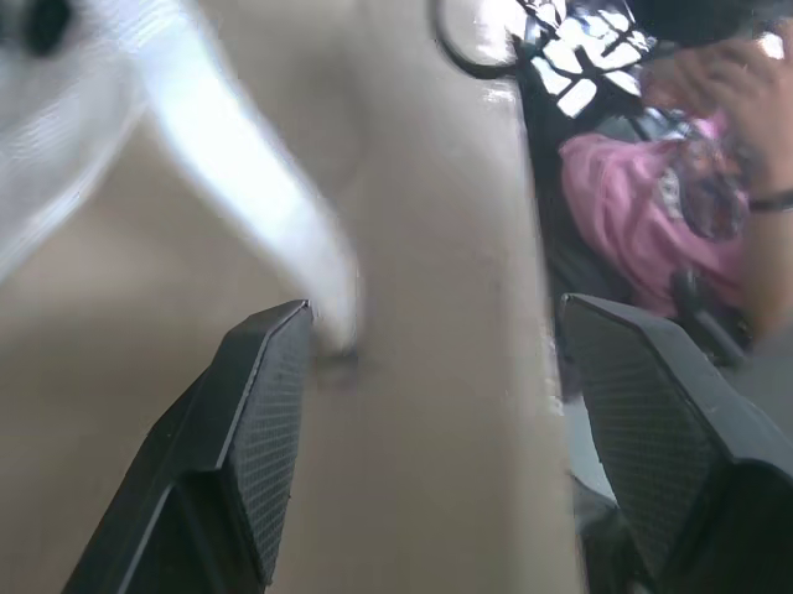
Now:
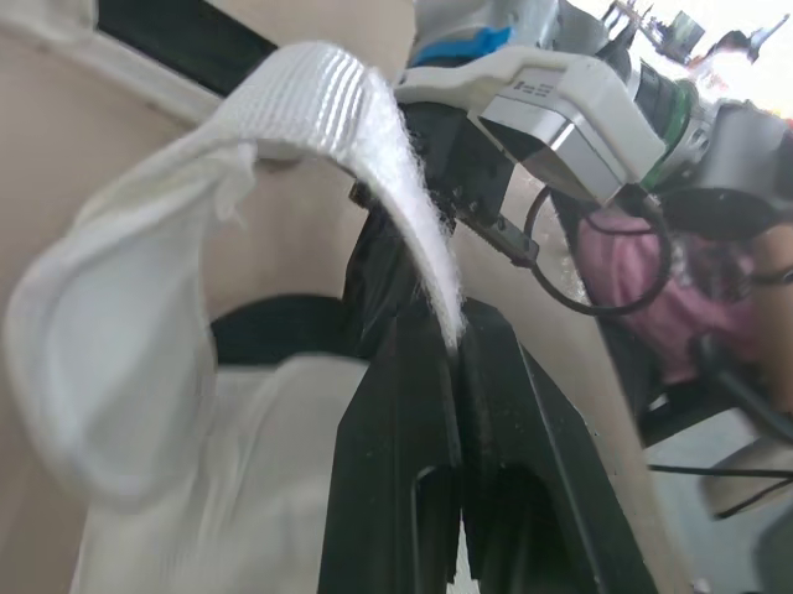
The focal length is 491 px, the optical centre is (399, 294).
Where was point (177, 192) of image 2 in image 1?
moved
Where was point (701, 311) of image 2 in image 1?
[689, 246]
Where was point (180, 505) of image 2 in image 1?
out of view
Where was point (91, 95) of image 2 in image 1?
out of view
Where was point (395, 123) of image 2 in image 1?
moved
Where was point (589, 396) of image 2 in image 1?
[495, 225]
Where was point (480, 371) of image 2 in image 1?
on the gripper
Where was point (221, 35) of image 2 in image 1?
out of view
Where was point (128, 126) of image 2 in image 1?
out of view
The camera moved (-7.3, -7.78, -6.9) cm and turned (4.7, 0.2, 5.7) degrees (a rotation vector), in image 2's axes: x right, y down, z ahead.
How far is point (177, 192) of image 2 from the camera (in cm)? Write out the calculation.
Match in image 1: it moved, so can't triangulate
Depth ~ 7.6 cm
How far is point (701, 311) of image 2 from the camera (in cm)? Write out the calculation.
Match in image 1: (689, 246)
Lens distortion: small
With the camera's turn undone = (689, 246) rotated by (-4.7, -0.2, -5.7) degrees = (681, 258)
Shift in y = 258 - 311 = -53 px
Pixels from centre = 258 - 294 = -36 px
Depth = (focal length * move down - pixels from centre * move ahead) / shift = (491 * (-7.78) - (-36) * (-6.9)) / (-53) = (-3819.98 - 248.4) / (-53) = -4068.38 / (-53) = 76.8 cm
